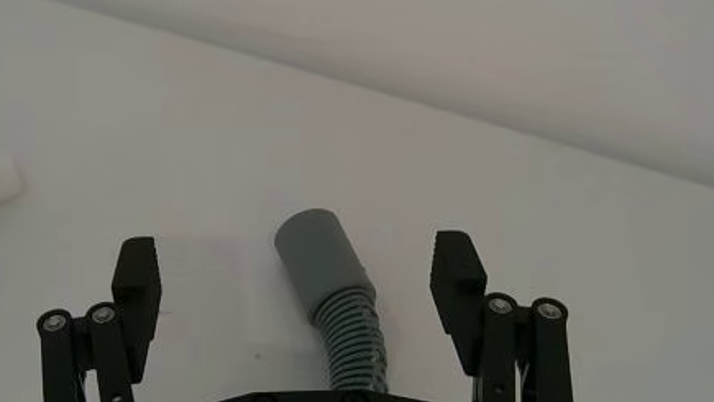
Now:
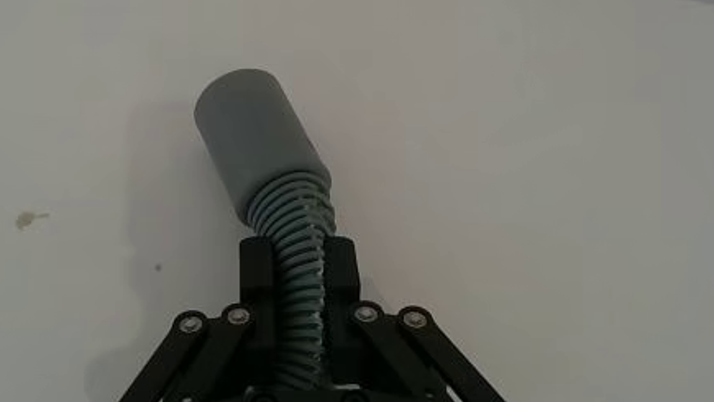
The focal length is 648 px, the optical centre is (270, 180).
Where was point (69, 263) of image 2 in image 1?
[182, 354]
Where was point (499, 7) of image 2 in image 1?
[505, 174]
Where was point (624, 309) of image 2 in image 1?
out of view
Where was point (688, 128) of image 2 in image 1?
[651, 275]
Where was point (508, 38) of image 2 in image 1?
[511, 198]
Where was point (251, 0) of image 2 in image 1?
[316, 159]
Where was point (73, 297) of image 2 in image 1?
[185, 380]
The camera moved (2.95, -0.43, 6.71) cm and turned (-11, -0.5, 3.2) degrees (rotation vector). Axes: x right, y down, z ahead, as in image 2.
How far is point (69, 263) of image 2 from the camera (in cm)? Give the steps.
Same point in image 1: (182, 354)
Lens distortion: small
Without the rotation = (182, 354) rotated by (11, 0.5, -3.2) degrees = (197, 230)
Parallax in x = 197 − 69 = 128 px
Pixels from centre = 197 − 270 = -73 px
Depth = (focal length × move right − pixels from centre × move ahead) ÷ parallax = (648 × 2.95 − (-73) × 6.71) ÷ 128 = (1911.6 − (-489.83)) ÷ 128 = 2401.43 ÷ 128 = 18.8 cm
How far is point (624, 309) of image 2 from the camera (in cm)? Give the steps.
Same point in image 1: out of view, so can't triangulate
Depth by eye ≈ 18.5 cm
